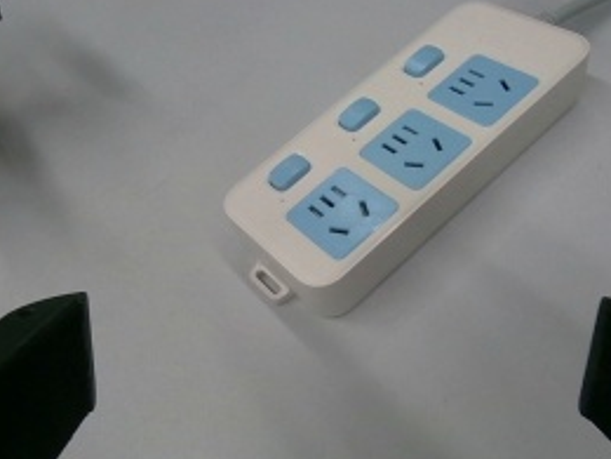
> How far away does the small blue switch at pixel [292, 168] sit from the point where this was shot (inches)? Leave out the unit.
8.7
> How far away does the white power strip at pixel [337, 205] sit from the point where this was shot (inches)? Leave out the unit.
8.1
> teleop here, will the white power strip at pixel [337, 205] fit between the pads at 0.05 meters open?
no
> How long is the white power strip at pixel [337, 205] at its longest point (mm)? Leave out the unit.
175
